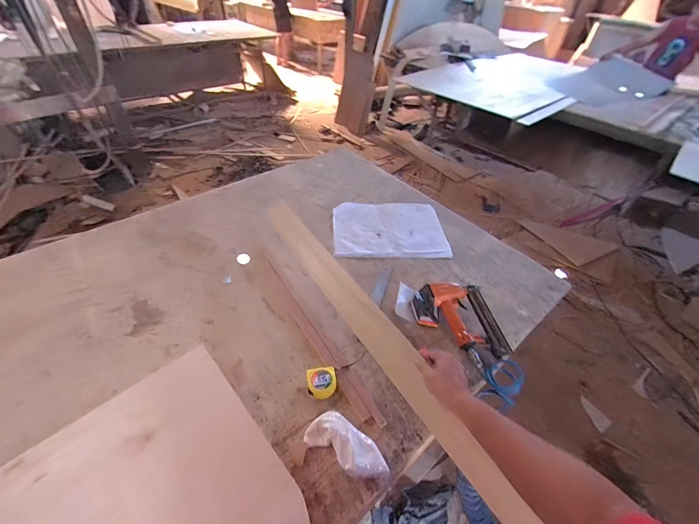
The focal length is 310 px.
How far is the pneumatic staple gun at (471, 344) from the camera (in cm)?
84.3
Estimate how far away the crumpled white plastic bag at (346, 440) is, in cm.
63.5
